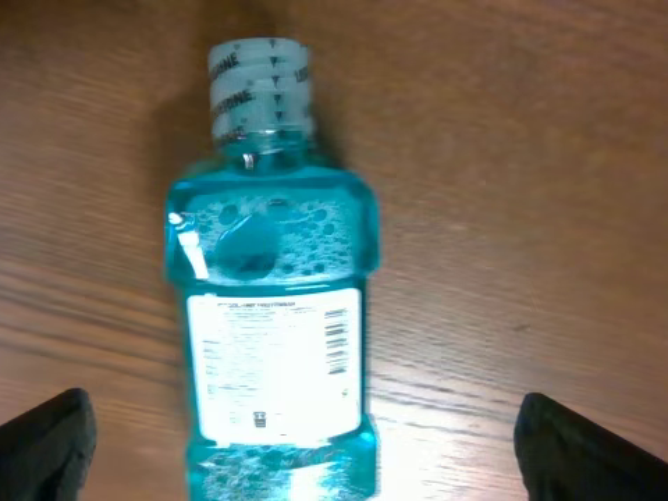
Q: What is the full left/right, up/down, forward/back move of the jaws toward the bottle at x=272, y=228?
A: left 1.0cm, up 1.9cm, forward 5.6cm
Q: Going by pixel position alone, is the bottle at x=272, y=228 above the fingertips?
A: yes
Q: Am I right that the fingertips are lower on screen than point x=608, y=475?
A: no
